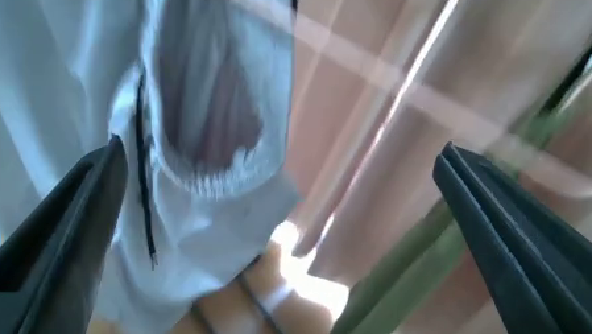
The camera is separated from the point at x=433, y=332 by 97.4 cm.
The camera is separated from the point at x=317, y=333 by 107.6 cm.
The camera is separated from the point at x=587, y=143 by 63.1 cm.
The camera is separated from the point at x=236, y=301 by 108.1 cm.
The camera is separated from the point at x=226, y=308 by 106.3 cm.
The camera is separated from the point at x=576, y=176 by 65.7 cm.
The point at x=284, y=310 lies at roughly 109.4 cm from the camera.
